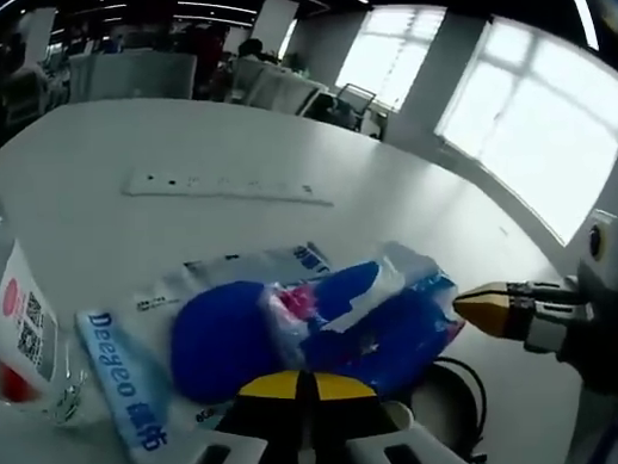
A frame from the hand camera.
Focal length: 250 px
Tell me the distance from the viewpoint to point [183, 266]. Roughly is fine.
The camera is 204 millimeters from point [183, 266].
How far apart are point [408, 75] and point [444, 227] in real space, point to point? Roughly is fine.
They're about 3056 millimeters apart.
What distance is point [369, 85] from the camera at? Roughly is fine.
Somewhere near 3204 millimeters.
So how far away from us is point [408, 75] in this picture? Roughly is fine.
Around 2550 millimeters.
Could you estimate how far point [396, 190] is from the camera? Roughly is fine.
Approximately 468 millimeters.
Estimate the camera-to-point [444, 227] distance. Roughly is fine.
That's 416 millimeters.
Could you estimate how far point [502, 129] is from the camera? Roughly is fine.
Close to 1638 millimeters.
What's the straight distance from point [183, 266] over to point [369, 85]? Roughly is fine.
My estimate is 3842 millimeters.
